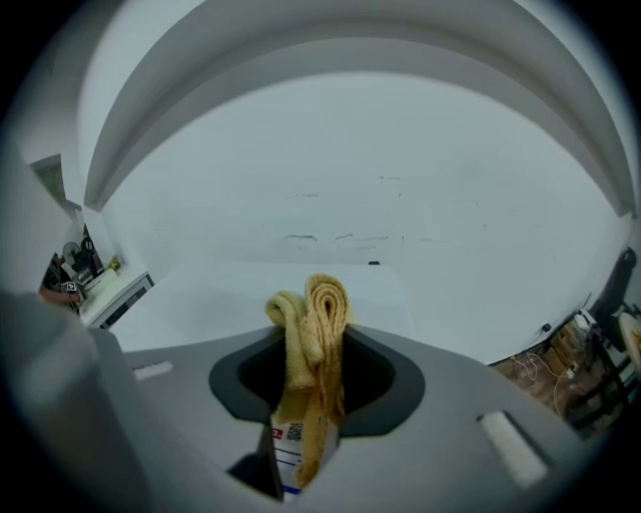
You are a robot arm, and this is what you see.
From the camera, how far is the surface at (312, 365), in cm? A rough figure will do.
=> 8 centimetres.
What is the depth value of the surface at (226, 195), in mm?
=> 345 millimetres.
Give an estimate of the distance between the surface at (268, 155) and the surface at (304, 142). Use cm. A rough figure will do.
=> 8 centimetres.
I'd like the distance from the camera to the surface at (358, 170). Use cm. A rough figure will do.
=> 27 centimetres.
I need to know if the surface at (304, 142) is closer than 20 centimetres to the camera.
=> Nope.
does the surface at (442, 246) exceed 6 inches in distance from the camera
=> Yep.
